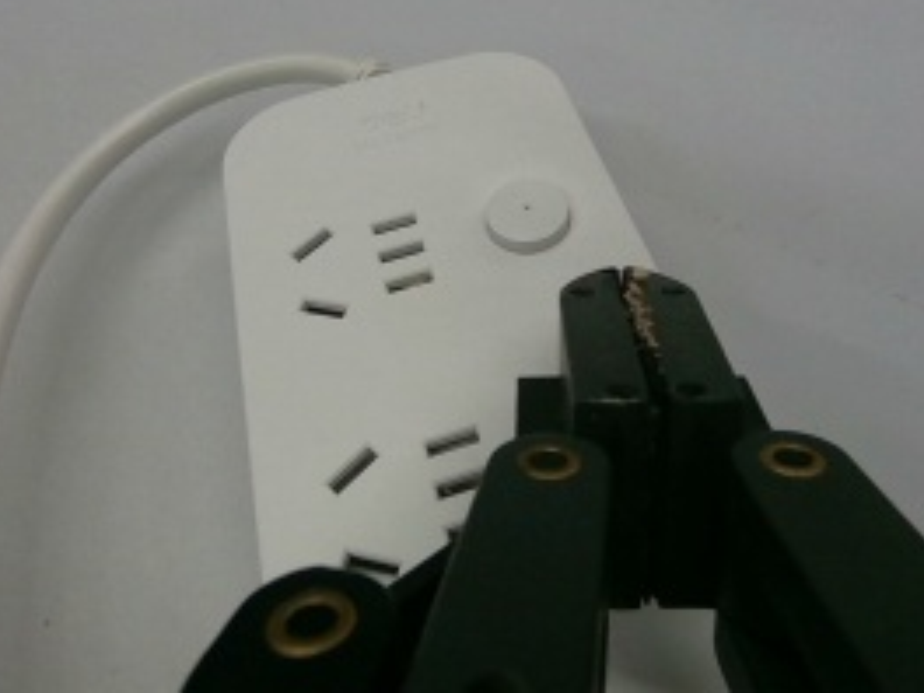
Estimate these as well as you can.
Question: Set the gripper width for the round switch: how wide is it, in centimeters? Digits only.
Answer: 1.4

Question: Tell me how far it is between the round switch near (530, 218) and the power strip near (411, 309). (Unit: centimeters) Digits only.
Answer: 2.5

